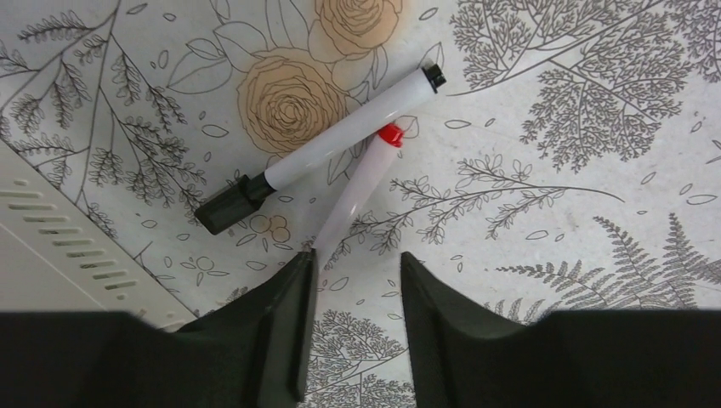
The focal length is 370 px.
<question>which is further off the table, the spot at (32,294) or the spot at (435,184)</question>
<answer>It's the spot at (32,294).</answer>
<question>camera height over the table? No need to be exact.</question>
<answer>The camera is at 130 mm.</answer>
